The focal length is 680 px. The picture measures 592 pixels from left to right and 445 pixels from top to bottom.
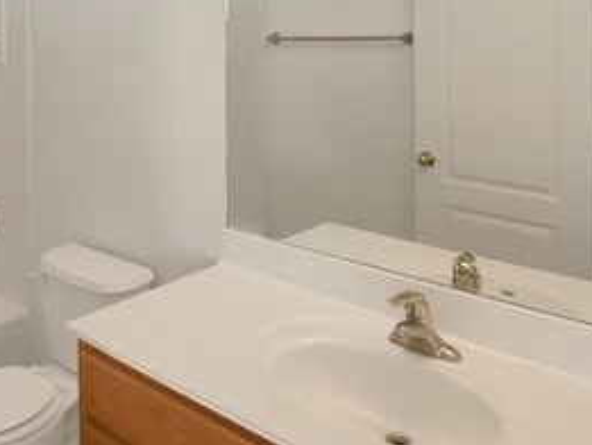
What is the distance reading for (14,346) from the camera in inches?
101

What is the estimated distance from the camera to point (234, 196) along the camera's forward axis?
1894mm

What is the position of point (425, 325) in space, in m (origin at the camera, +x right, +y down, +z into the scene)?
(0.25, 0.21, 1.47)

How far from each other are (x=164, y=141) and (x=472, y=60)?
920 mm

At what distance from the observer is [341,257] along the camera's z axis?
67.2 inches

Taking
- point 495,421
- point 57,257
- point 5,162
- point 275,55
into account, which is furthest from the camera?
point 5,162

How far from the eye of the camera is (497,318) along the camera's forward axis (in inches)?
59.4

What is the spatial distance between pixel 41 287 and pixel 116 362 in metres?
1.15

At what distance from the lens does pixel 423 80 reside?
5.28 feet

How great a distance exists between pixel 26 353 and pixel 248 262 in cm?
127

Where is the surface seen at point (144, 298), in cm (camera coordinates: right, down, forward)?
(-38, 19, 164)

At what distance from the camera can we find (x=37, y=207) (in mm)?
2496

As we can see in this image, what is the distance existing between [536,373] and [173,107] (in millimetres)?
1182

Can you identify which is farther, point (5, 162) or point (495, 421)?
point (5, 162)

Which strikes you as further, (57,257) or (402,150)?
(57,257)

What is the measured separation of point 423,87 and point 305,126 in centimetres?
32

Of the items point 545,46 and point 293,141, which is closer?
point 545,46

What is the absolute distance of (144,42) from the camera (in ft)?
6.71

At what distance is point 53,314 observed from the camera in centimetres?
221

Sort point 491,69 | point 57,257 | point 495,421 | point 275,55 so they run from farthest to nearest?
point 57,257, point 275,55, point 491,69, point 495,421

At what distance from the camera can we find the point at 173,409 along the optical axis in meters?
1.28

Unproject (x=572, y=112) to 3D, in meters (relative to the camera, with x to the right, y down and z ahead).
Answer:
(0.53, -0.22, 1.46)

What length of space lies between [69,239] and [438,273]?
137 cm
